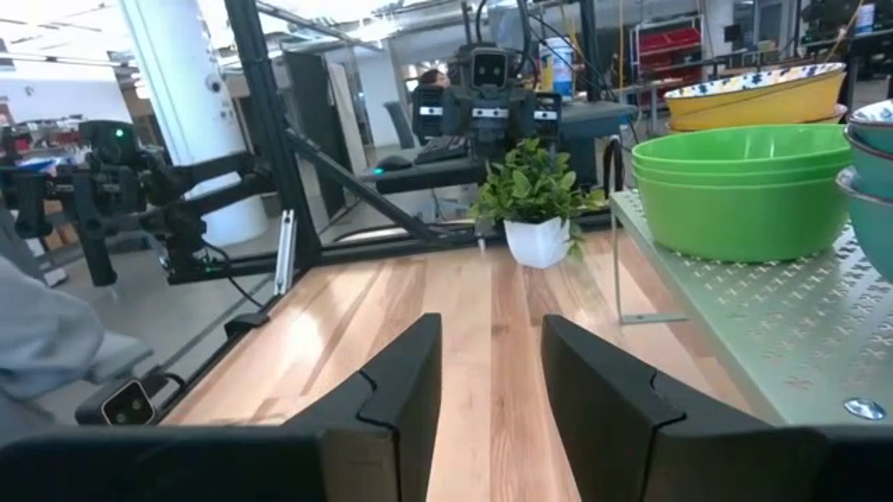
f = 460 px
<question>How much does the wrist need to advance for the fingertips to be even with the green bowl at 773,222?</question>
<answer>About 122 mm.</answer>
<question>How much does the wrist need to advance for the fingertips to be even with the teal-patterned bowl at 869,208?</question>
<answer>About 57 mm.</answer>
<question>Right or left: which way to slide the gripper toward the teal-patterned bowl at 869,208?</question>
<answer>Right.</answer>
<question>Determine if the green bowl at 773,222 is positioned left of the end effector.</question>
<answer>No.</answer>
